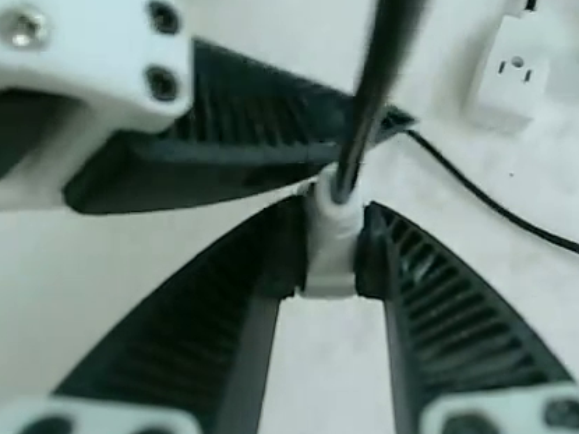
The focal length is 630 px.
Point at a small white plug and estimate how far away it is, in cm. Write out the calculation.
Position in the image: (332, 264)
Edges: (308, 230), (358, 233)
Apparent span = sqrt((358 - 308)**2 + (233 - 230)**2) = 50 px
True span ~ 1.0 cm
Distance from the camera = focal length * true span / apparent span = 630 * 1.0 / 50 = 12.6 cm
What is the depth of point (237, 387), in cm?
8.8
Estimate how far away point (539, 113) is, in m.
0.29
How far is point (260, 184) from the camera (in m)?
0.11
